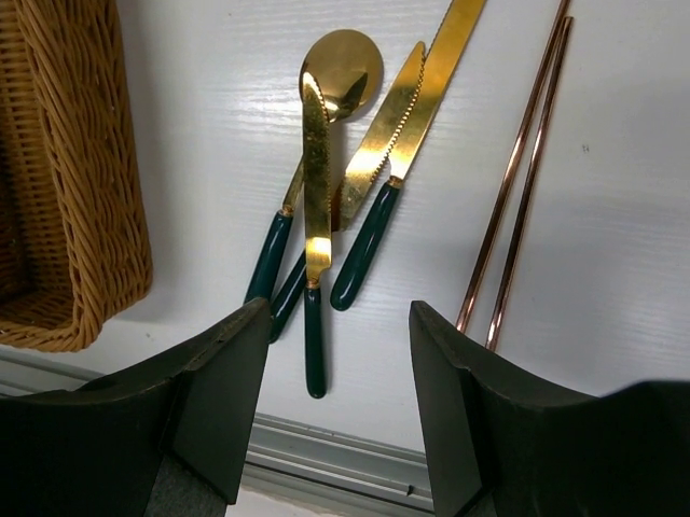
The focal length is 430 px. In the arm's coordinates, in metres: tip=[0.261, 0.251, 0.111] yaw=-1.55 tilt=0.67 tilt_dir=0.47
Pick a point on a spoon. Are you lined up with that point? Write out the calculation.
Spoon: at (346, 64)
Spot straight below the gripper: (401, 244)
Error right in the image: about -0.030 m
Error up in the image: about 0.095 m
Image right, in the arm's axes = (cos(yaw), sin(yaw)) = (cos(-1.55), sin(-1.55)) = (0.021, -1.000)
Image up, in the arm's axes = (-sin(yaw), cos(yaw)) = (1.000, 0.021)
Move = error right * image right + error up * image up = -0.030 * (0.021, -1.000) + 0.095 * (1.000, 0.021) = (0.094, 0.032) m
Goal = tip + move = (0.261, 0.251) + (0.094, 0.032) = (0.355, 0.283) m
Distance to move = sqrt(0.094^2 + 0.032^2) = 0.099 m
Lined up (within 0.02 m)? 0.099 >= 0.02, so no
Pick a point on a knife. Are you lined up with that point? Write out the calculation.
Knife: at (435, 69)
Spot straight below the gripper: (401, 244)
Error right in the image: about 0.015 m
Error up in the image: about 0.090 m
Image right, in the arm's axes = (cos(yaw), sin(yaw)) = (cos(-1.55), sin(-1.55)) = (0.021, -1.000)
Image up, in the arm's axes = (-sin(yaw), cos(yaw)) = (1.000, 0.021)
Move = error right * image right + error up * image up = 0.015 * (0.021, -1.000) + 0.090 * (1.000, 0.021) = (0.090, -0.013) m
Goal = tip + move = (0.261, 0.251) + (0.090, -0.013) = (0.351, 0.238) m
Distance to move = sqrt(0.090^2 + (-0.013)^2) = 0.091 m
Lined up (within 0.02 m)? 0.091 >= 0.02, so no
